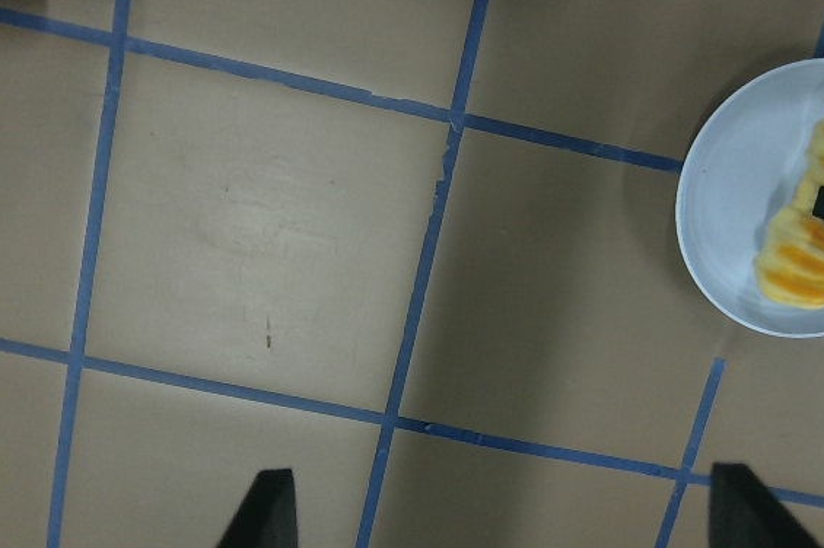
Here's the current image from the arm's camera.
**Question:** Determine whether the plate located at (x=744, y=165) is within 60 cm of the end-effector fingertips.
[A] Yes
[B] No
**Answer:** [A] Yes

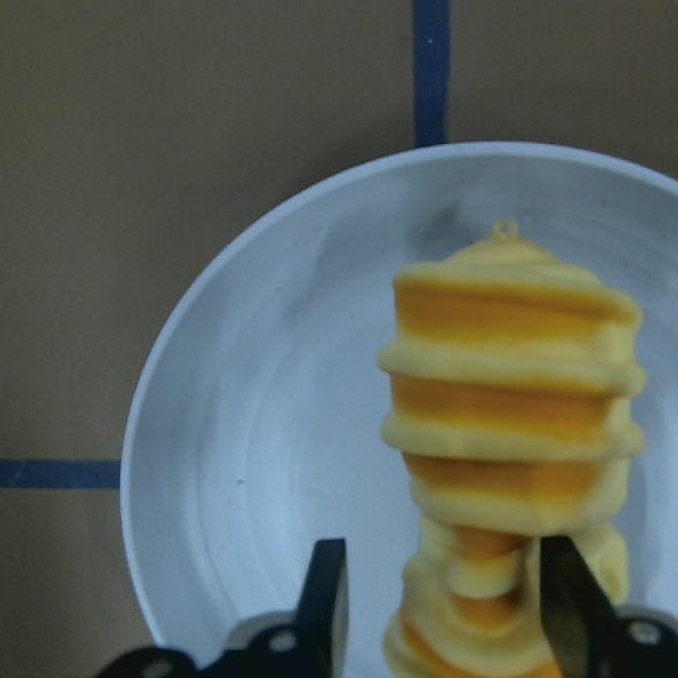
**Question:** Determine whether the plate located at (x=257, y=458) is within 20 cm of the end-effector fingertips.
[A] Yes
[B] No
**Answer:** [A] Yes

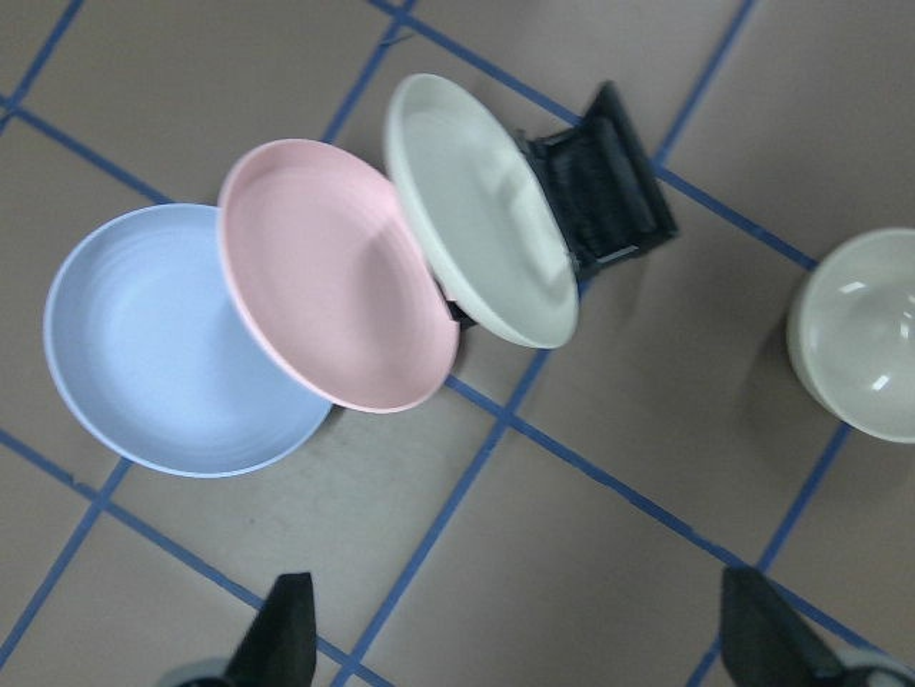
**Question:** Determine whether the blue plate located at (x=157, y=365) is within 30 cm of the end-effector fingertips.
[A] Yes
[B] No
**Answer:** [B] No

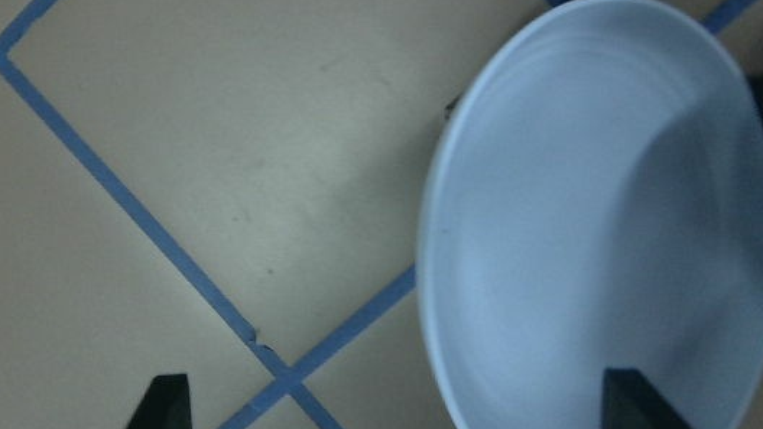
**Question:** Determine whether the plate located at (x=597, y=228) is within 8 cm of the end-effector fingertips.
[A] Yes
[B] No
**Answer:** [B] No

